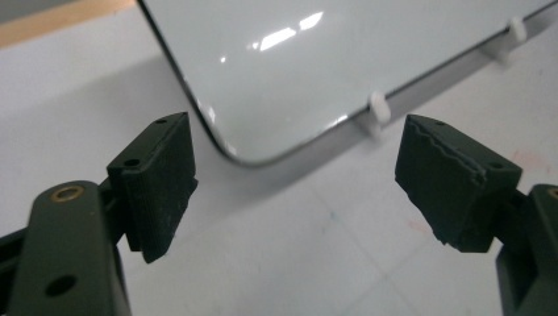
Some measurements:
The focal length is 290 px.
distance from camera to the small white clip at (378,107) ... 20.6 centimeters
